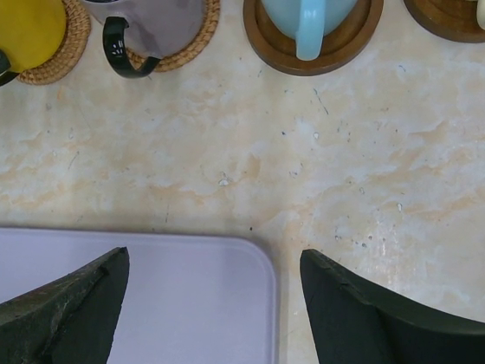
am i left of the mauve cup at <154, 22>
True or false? false
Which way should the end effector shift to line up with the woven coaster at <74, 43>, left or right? left
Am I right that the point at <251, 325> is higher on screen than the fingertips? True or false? false
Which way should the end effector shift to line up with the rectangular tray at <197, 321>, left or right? left
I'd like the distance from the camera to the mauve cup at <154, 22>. 24cm
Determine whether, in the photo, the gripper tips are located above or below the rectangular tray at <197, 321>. above
